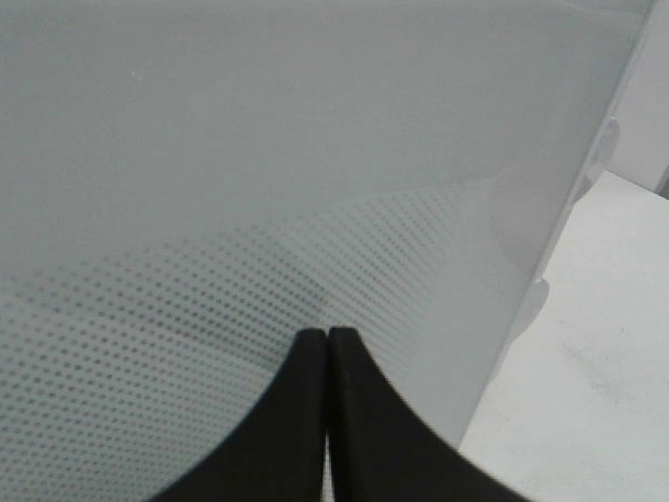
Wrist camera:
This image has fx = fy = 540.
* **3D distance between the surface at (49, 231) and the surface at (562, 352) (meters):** 0.377
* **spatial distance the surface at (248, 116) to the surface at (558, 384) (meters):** 0.337
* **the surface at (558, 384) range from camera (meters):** 0.368
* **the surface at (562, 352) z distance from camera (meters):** 0.391
